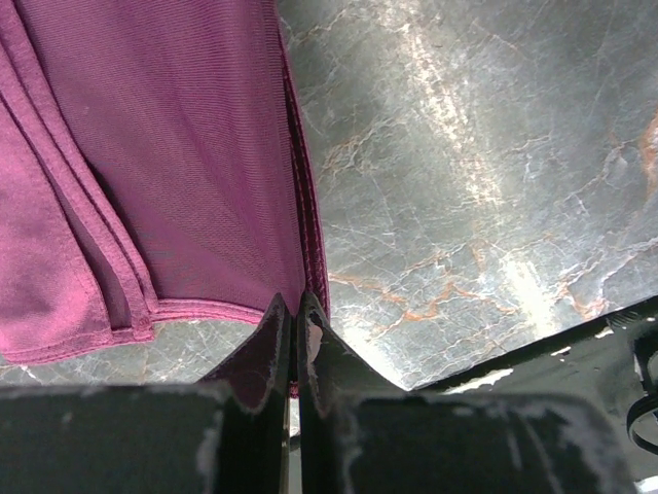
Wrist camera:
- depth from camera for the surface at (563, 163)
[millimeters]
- approx. 166 millimeters
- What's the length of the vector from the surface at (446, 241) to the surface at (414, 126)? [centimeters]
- approx. 4.9 centimeters
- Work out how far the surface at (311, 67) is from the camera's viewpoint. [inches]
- approx. 5.7 inches
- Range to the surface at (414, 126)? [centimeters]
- approx. 15.7 centimeters
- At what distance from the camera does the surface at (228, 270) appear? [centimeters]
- approx. 17.9 centimeters
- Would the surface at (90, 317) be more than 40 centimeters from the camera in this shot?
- no
